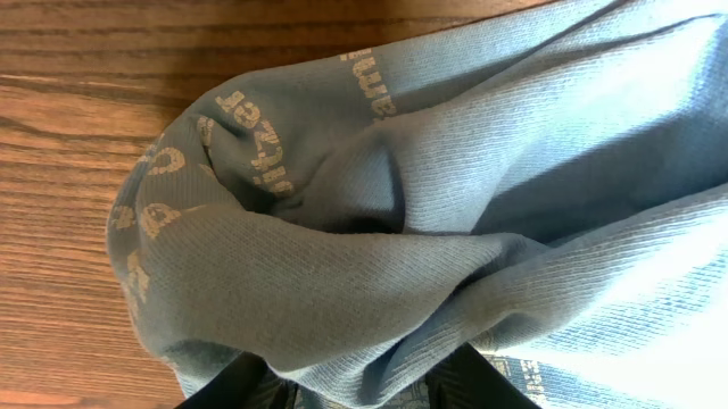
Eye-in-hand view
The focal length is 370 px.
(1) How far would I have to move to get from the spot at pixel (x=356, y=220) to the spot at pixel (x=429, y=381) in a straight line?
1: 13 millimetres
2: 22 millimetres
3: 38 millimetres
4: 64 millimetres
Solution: 3: 38 millimetres
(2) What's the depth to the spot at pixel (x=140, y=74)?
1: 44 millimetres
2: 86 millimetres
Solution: 2: 86 millimetres
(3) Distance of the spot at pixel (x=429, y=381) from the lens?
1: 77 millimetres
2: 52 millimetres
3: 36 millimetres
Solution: 1: 77 millimetres
